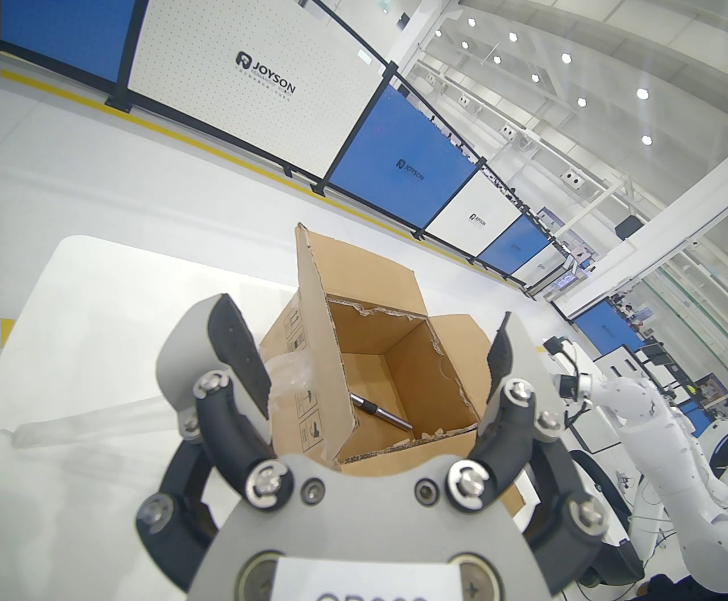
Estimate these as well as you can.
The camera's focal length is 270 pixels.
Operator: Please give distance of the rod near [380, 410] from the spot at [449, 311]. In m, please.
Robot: approx 2.20 meters
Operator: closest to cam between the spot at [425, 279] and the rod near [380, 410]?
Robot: That's the rod near [380, 410].
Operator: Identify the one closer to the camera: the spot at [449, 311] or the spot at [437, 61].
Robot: I'd say the spot at [449, 311].
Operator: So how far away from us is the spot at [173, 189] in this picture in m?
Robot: 1.43 meters from the camera.
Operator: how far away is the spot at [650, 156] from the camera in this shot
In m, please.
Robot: It's roughly 5.38 meters from the lens.
